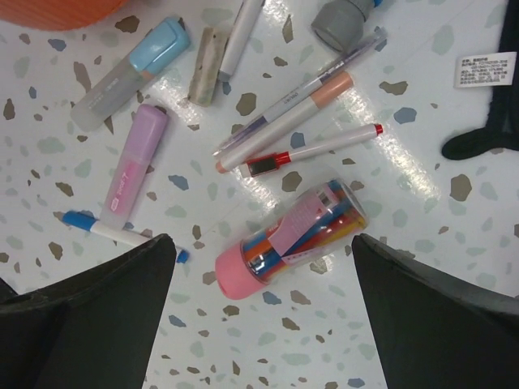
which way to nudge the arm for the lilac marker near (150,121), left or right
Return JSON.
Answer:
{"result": "left"}
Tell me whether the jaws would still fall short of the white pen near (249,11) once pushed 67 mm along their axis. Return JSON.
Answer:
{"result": true}
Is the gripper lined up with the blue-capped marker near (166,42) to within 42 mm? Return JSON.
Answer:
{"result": false}
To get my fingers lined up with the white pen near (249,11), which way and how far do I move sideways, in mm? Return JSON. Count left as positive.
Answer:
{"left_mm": 11}
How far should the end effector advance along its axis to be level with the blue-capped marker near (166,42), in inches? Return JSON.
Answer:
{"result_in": 6.0}
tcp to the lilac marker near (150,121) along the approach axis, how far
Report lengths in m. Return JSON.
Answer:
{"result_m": 0.123}
